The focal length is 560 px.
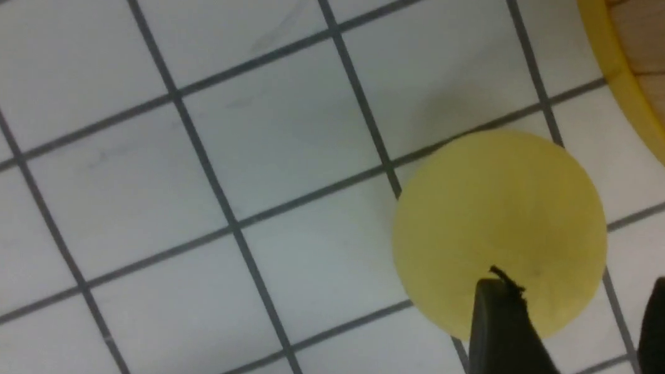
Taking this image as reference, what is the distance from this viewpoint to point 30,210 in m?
0.16

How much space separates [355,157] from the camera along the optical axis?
15.8 cm

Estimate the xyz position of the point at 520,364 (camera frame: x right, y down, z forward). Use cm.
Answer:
(2.9, 2.7, 8.6)

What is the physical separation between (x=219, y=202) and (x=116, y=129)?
0.113 ft

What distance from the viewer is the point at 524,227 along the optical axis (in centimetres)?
13.0

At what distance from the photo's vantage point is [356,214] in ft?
0.53

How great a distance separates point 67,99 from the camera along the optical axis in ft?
0.52

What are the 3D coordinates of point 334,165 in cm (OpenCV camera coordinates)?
(0.1, -0.6, 15.9)

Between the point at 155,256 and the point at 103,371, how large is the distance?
0.04 metres

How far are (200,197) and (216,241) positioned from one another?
1.3cm

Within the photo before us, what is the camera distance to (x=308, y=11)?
15.3 centimetres

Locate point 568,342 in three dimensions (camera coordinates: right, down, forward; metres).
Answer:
(0.069, 0.046, 0.163)

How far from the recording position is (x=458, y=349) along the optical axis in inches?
6.49

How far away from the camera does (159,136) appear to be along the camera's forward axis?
0.16m

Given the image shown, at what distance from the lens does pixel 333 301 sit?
0.539ft

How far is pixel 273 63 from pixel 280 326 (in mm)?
75

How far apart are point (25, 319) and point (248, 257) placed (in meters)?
0.07

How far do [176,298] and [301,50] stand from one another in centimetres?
7.9
